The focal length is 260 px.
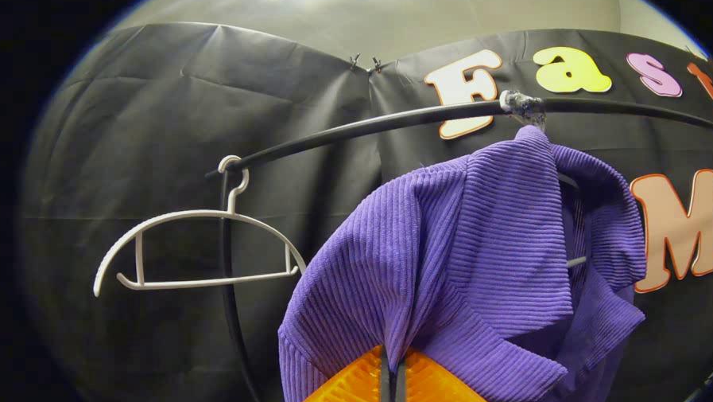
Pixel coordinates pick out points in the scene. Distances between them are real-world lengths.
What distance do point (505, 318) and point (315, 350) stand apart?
104 mm

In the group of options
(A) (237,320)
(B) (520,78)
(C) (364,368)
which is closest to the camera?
(C) (364,368)

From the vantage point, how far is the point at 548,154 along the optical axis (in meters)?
0.129

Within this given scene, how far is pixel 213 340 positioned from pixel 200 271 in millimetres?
170

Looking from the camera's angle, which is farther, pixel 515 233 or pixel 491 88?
pixel 491 88

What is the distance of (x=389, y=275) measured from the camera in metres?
0.113

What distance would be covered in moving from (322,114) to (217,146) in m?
0.333

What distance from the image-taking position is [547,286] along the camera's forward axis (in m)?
0.100

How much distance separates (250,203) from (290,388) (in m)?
0.487

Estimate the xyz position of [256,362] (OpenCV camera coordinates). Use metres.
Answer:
(-0.248, 0.398, 0.433)

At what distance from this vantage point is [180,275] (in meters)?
0.418

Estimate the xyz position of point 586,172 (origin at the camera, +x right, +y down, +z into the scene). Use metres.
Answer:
(0.171, -0.032, 0.133)

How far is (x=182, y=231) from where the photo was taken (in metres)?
0.436

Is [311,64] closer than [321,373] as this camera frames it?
No

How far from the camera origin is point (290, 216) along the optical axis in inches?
22.59

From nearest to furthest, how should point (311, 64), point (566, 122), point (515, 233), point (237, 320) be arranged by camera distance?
point (515, 233)
point (237, 320)
point (566, 122)
point (311, 64)

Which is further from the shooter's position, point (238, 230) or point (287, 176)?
point (287, 176)

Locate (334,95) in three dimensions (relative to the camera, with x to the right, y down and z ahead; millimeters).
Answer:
(-83, -391, 769)

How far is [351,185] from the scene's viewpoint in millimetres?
702

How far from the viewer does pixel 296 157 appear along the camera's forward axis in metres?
0.628

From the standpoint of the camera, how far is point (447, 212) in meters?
0.123

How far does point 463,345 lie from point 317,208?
1.789 ft

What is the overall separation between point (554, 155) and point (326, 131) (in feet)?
0.725
